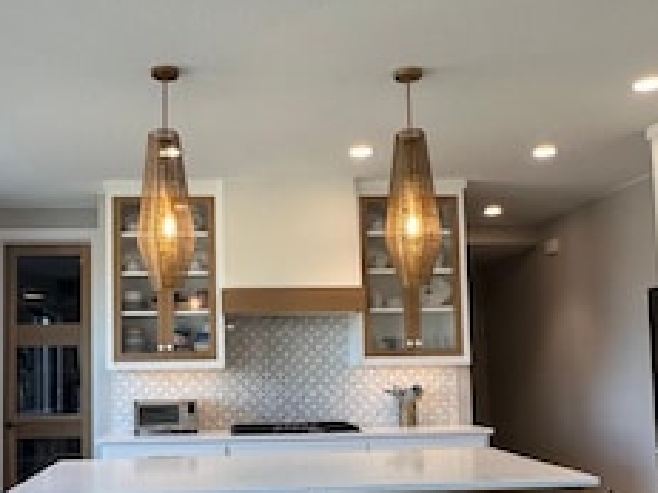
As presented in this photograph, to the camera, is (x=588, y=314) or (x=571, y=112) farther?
(x=588, y=314)

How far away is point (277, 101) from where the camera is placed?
3780 mm

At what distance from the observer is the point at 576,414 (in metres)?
6.62

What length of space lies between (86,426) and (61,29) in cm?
375

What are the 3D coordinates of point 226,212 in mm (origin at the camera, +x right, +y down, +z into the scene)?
(-705, -215, 5172)

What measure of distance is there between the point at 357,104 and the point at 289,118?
384 millimetres

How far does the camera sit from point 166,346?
5.05 meters

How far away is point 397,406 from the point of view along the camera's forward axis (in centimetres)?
540

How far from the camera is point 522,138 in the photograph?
4.58 meters

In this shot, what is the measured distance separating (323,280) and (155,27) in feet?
8.44

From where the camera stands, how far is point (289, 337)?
219 inches

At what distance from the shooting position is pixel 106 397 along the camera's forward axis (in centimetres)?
533

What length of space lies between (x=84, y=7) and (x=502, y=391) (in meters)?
6.66

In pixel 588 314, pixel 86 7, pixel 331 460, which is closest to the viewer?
pixel 86 7

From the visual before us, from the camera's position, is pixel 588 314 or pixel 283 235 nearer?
pixel 283 235

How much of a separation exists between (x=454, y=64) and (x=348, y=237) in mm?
2021

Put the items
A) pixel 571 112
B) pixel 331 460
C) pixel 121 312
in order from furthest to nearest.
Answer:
pixel 121 312 > pixel 571 112 > pixel 331 460

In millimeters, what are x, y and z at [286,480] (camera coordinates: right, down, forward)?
(-166, 871, 2799)

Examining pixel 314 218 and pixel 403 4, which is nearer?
pixel 403 4

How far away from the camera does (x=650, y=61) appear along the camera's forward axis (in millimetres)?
3523

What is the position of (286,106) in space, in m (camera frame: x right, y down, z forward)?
(-0.23, -0.67, 3.86)

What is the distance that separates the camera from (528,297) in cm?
771

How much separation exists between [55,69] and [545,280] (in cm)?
522
